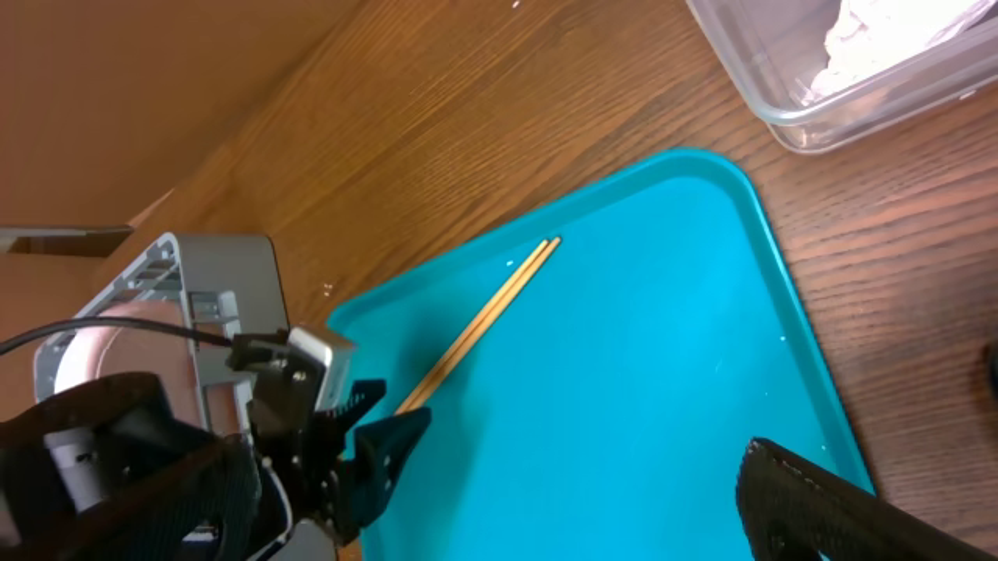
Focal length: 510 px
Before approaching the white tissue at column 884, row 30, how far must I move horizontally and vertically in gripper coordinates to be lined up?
Right: 18.7 centimetres and up: 8.0 centimetres.
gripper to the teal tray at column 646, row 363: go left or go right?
Right.
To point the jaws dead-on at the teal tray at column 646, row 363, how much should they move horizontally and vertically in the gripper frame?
Right: 10.0 centimetres and down: 12.2 centimetres.
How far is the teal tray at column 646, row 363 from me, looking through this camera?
33.9 centimetres.
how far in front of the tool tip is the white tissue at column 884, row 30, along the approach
20.0 centimetres.
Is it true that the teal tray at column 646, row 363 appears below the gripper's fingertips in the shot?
No.
